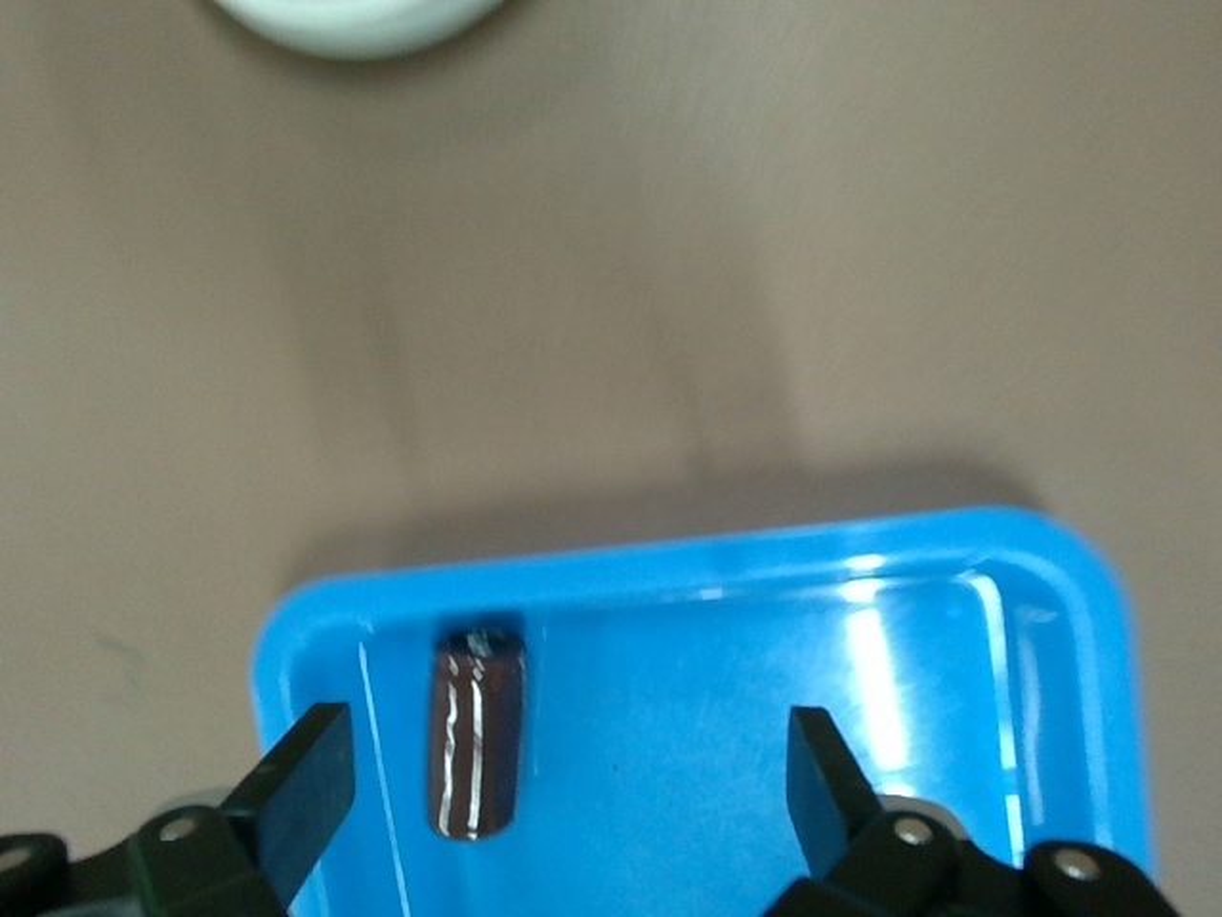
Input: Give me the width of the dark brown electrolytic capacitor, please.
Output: About 0.027 m across.
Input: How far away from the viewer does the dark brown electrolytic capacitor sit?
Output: About 0.220 m from the camera.
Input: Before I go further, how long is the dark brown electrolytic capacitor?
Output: My estimate is 0.061 m.
